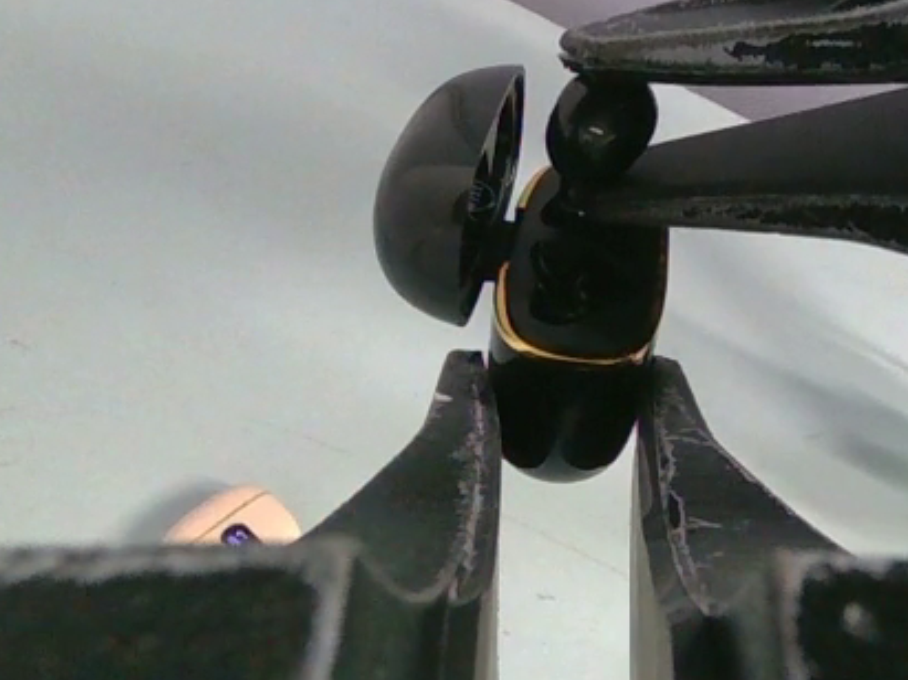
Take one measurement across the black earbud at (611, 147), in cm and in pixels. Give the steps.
Physical span ≈ 1.4 cm
Endpoints: (548, 147), (646, 147)
Apparent span = 646 - 548 = 98 px
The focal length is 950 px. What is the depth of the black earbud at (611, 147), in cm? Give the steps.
Distance = focal length * physical span / apparent span = 950 * 1.4 / 98 = 13.6 cm
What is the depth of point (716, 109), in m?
0.774
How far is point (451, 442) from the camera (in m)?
0.101
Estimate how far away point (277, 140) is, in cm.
60.2
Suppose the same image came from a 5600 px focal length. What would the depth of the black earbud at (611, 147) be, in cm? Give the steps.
Distance = focal length * physical span / apparent span = 5600 * 1.4 / 98 = 80.0 cm
